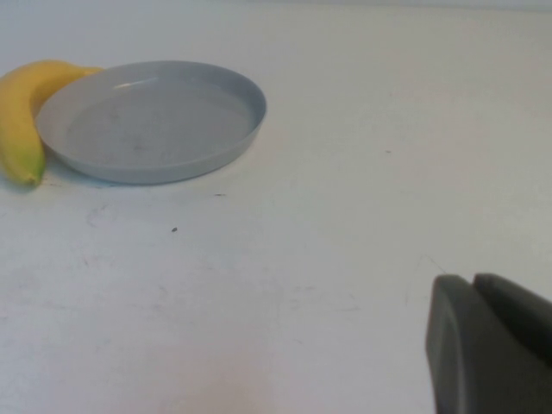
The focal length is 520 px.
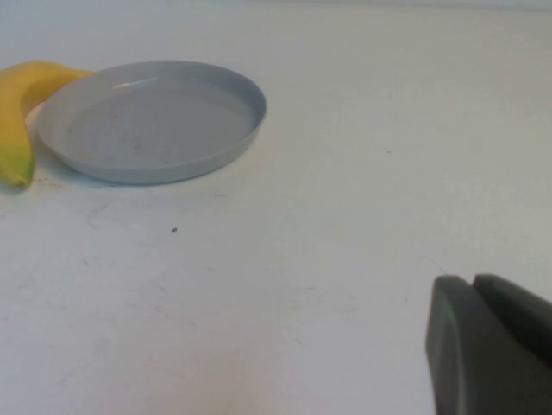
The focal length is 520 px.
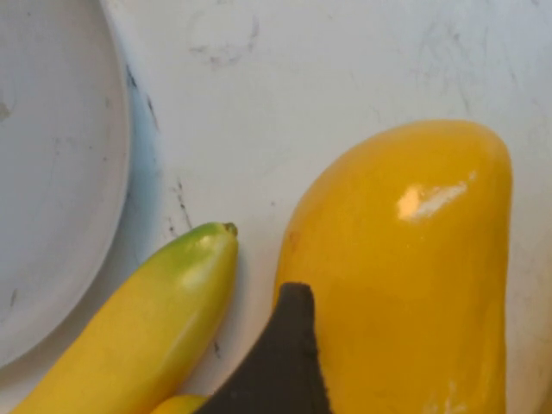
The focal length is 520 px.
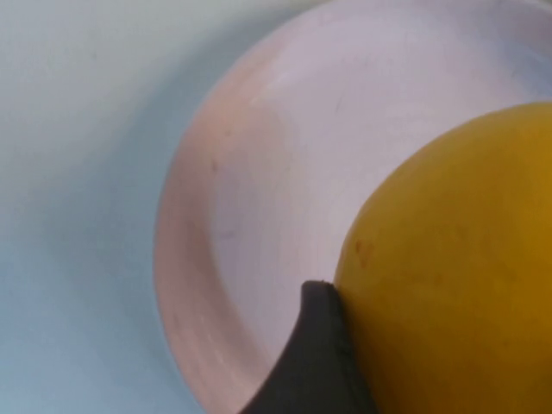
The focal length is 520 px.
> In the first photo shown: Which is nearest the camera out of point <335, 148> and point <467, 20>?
point <335, 148>
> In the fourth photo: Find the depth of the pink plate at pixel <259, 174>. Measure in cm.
about 19.3 cm
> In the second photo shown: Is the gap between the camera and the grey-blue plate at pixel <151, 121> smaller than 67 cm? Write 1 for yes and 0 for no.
1
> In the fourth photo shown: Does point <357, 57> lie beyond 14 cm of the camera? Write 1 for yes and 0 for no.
1
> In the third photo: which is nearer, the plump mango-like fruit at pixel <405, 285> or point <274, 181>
the plump mango-like fruit at pixel <405, 285>
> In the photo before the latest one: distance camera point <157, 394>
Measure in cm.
about 15.2 cm
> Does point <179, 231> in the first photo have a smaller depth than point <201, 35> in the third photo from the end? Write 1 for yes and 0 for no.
1
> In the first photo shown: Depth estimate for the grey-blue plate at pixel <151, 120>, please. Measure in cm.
about 45.0 cm
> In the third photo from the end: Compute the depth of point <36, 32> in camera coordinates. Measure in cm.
about 62.6 cm
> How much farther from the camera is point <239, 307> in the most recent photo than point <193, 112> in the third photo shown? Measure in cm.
2.9 cm
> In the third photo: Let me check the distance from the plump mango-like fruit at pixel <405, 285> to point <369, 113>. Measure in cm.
about 6.6 cm
